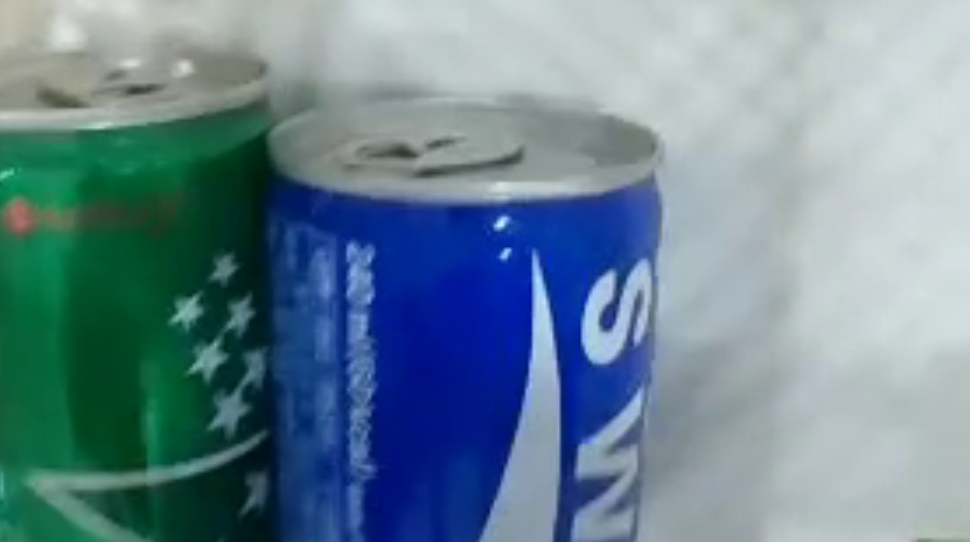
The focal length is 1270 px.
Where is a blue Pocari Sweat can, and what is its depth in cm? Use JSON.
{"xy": [463, 239], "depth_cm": 13.7}
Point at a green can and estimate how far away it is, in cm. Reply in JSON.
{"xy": [89, 176], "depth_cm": 14.2}
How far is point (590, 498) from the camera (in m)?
0.150
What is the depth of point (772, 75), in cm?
18.0
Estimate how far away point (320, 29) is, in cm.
18.7
